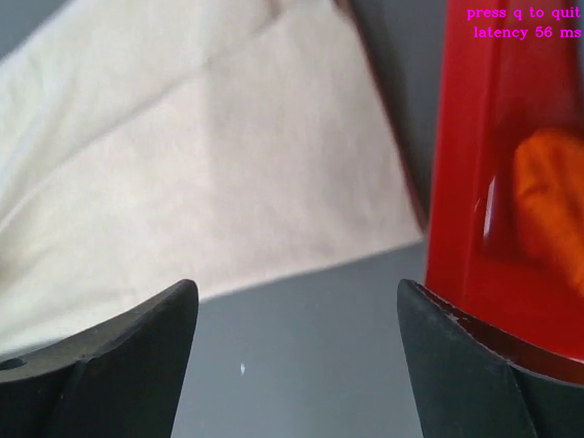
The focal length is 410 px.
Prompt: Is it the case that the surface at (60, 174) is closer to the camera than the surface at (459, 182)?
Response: No.

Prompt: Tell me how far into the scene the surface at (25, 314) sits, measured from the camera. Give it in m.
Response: That's 0.357 metres.

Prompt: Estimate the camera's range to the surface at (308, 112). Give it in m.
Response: I'd estimate 0.217 metres.

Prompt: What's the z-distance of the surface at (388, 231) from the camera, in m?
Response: Maybe 0.213 metres.

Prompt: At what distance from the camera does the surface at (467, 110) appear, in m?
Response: It's roughly 0.121 metres from the lens.

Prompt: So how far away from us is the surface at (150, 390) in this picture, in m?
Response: The surface at (150, 390) sits about 0.101 metres away.

